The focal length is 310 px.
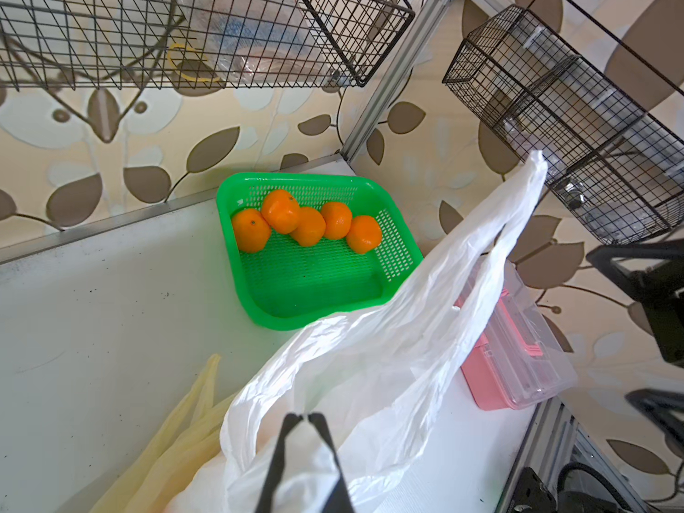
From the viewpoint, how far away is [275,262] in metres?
0.565

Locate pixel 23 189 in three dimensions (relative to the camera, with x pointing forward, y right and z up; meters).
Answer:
(0.341, -0.404, 0.079)

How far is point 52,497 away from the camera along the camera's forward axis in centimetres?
29.0

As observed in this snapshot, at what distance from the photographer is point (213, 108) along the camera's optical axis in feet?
1.504

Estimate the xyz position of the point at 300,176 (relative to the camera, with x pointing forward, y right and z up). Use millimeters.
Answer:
(570, -82, 141)

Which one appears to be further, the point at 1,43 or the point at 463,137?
the point at 463,137

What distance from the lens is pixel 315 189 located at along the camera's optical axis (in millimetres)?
604

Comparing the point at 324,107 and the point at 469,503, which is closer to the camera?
the point at 469,503

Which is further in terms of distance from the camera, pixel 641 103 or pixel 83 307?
pixel 641 103

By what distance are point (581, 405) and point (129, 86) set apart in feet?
3.295

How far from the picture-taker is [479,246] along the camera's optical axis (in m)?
0.233

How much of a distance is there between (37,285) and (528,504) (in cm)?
82.9

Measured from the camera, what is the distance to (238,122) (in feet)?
1.699

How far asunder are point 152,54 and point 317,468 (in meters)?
0.439

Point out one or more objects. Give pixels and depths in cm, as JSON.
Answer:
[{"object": "green basket", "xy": [319, 286], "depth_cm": 58.8}]

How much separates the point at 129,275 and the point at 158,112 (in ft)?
0.743

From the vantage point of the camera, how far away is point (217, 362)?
43.3cm

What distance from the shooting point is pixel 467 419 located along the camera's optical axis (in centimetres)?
60.8
